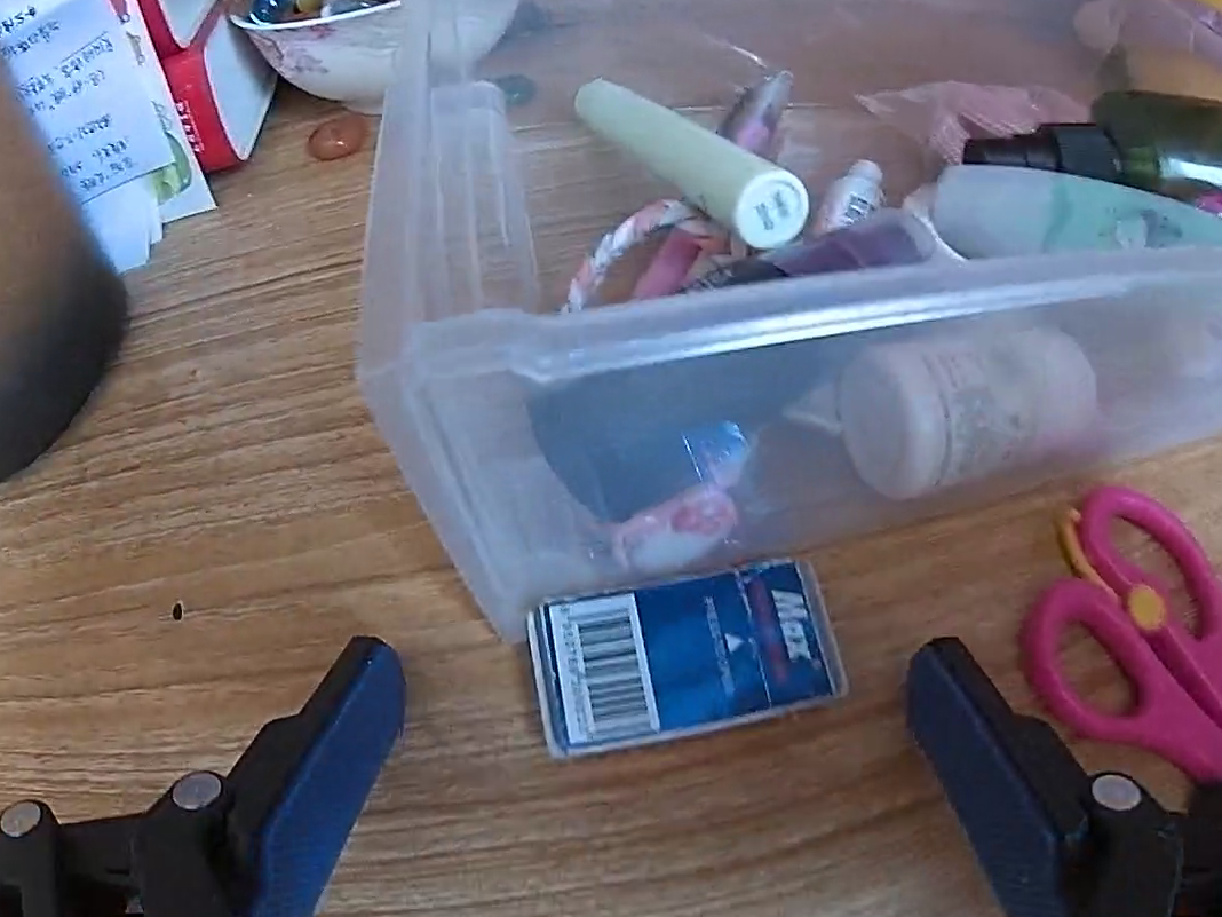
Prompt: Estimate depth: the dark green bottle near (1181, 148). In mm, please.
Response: Roughly 121 millimetres

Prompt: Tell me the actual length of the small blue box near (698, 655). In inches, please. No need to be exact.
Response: Roughly 2 inches

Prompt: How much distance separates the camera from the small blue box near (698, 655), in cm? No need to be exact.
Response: Roughly 11 centimetres

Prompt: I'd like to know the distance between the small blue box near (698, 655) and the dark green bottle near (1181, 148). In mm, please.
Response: Roughly 160 millimetres

